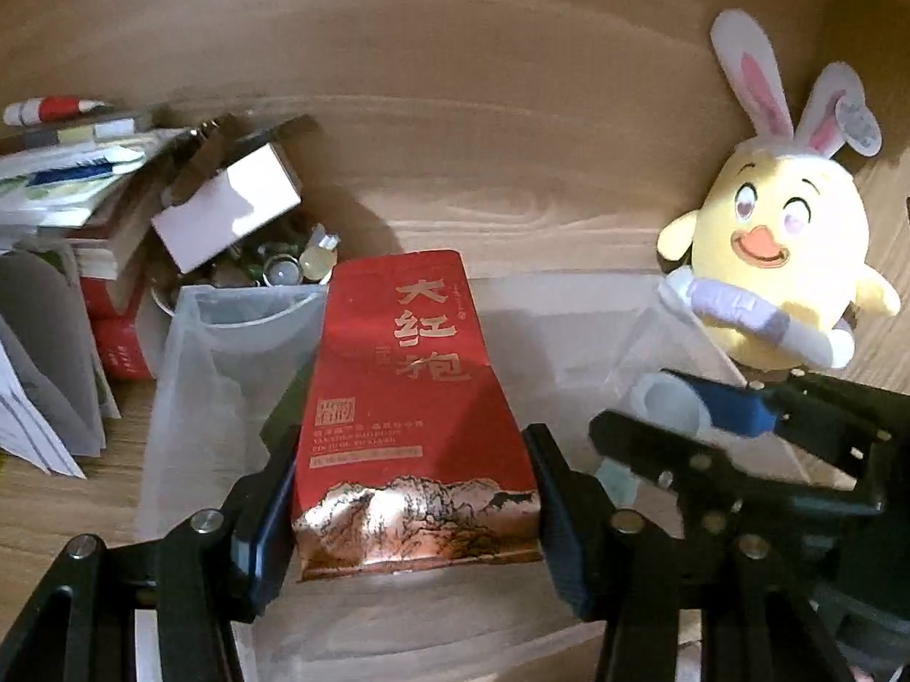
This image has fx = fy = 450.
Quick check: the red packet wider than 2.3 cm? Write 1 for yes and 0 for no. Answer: 1
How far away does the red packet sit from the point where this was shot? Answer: roughly 9.6 cm
